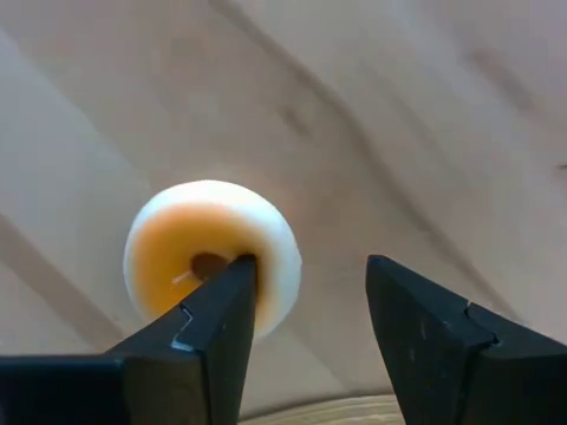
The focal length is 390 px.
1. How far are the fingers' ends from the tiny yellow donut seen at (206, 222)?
Approx. 35 millimeters.
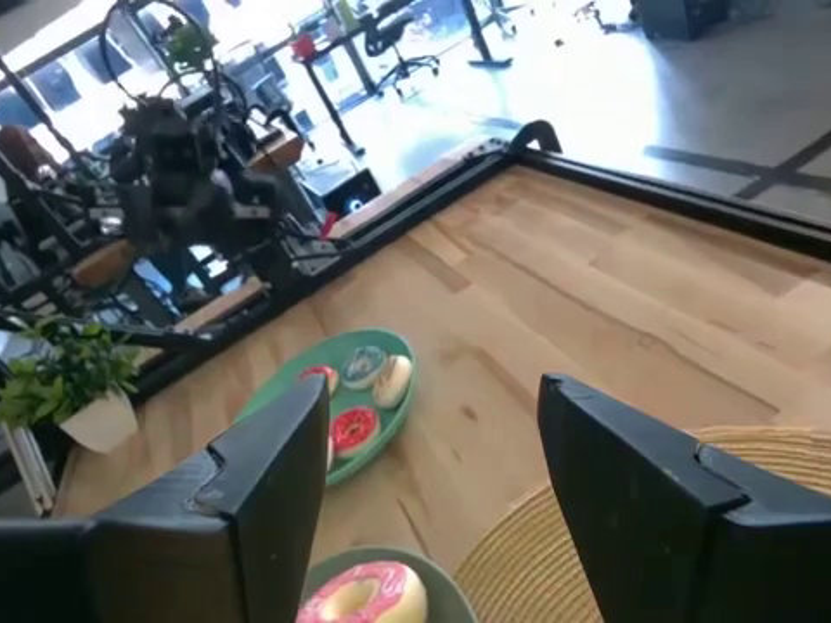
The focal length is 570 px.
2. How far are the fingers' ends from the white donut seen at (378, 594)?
Approx. 249 millimeters.
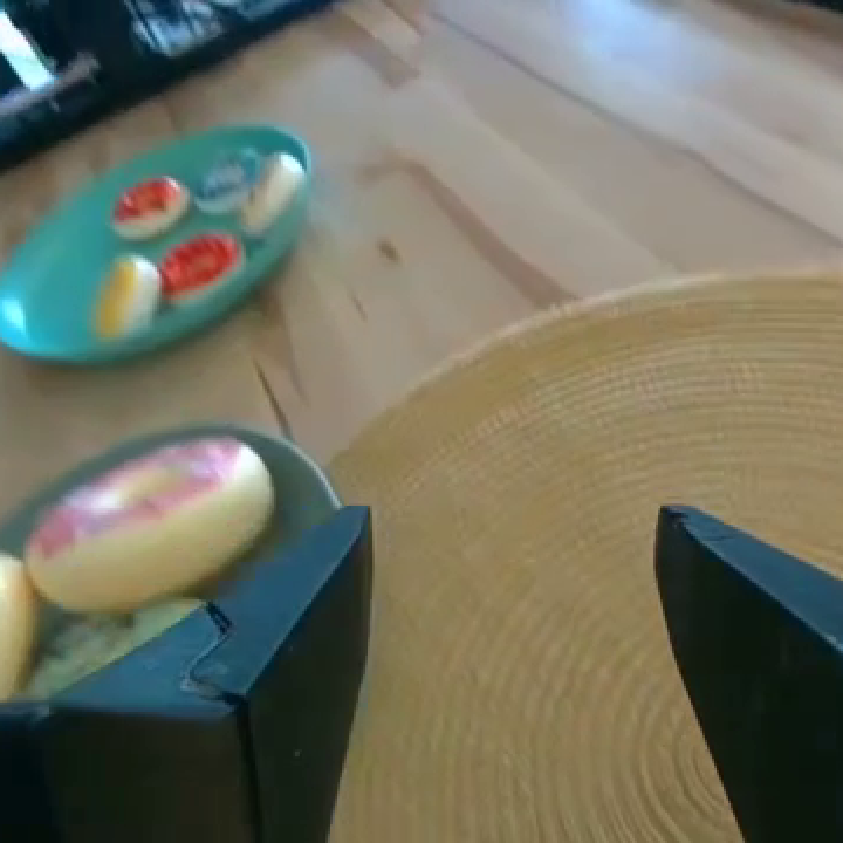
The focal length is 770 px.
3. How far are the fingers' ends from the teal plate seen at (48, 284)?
Approx. 434 millimeters.
